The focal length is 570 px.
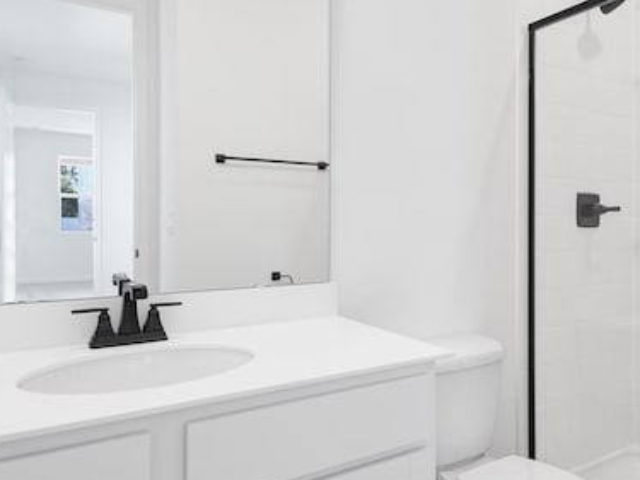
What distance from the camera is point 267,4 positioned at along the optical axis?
1.53 meters

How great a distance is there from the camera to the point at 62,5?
1.35 m

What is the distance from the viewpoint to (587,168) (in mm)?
2013

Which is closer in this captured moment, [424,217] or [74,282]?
[74,282]

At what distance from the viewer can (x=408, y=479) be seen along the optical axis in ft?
3.71

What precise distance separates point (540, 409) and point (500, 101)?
1.11 metres

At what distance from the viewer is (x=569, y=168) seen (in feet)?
6.51

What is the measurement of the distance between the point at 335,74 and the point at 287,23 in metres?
0.19

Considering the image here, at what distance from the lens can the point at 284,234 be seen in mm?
1572

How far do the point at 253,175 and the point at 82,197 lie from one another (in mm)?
400

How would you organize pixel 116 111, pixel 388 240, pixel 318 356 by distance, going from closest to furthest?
pixel 318 356 → pixel 116 111 → pixel 388 240

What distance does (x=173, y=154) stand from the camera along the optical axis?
1.47m

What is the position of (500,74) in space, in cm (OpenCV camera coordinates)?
(64, -58, 192)

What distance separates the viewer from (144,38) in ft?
4.66

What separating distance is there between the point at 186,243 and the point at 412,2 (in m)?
1.00

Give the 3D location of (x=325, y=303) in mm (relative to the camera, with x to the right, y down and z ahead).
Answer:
(20, 174, 1604)

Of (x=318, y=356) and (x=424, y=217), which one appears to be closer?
(x=318, y=356)

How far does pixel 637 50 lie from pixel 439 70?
890 millimetres

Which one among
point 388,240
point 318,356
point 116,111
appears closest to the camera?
point 318,356

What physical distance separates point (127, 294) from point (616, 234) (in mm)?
1755

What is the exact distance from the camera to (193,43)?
4.80ft

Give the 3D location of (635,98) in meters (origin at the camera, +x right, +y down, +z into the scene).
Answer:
(1.24, -0.56, 2.09)

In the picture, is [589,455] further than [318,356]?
Yes
